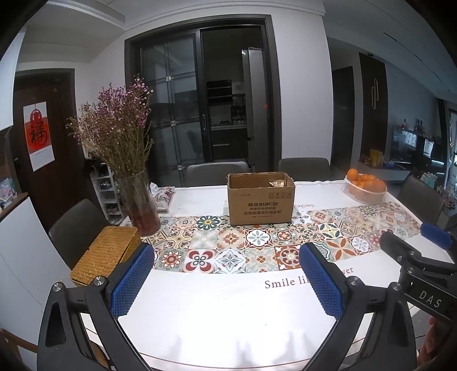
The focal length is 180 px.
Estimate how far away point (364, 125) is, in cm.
208.6
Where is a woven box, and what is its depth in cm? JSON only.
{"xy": [105, 253], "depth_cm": 40.4}
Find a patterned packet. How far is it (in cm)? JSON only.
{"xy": [162, 196], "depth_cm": 79.7}
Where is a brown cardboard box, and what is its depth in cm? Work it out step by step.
Position in the image: (260, 201)
Edges: (228, 200), (294, 197)
Apparent size = sqrt((294 - 228)^2 + (200 - 197)^2) = 66 px
Actual size ≈ 23.1 cm
Distance from the camera = focal length * actual size / apparent size = 180 * 23.1 / 66 = 63.0 cm
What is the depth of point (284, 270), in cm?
44.1
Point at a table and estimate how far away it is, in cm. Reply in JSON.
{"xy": [228, 308], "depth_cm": 35.7}
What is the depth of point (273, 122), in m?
1.568
